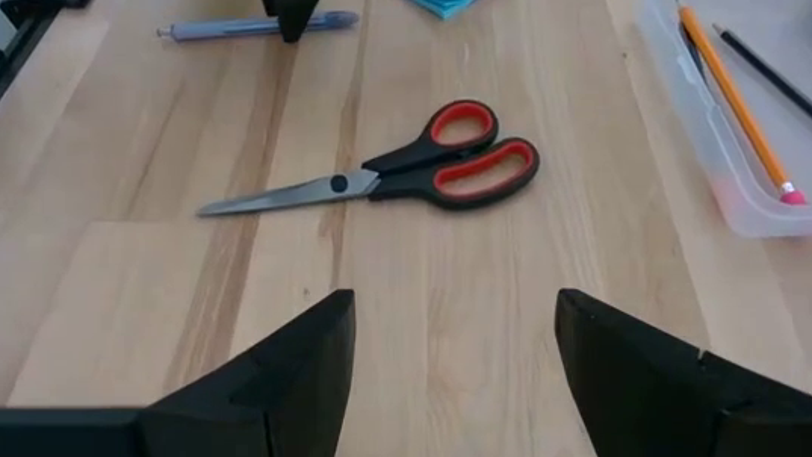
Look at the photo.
Where does the dark pencil @ 806,100 sit laterally compared with the fingertips?
[A] 25.2 cm to the left [B] 25.2 cm to the right
Answer: B
Looking at the wrist camera feed, what's the up/down separation between the dark pencil @ 806,100 and the gripper's pointing line?
Answer: 1.9 cm up.
need to line the fingers up with the scissors @ 406,174, which way, left or right?
[A] left [B] right
Answer: A
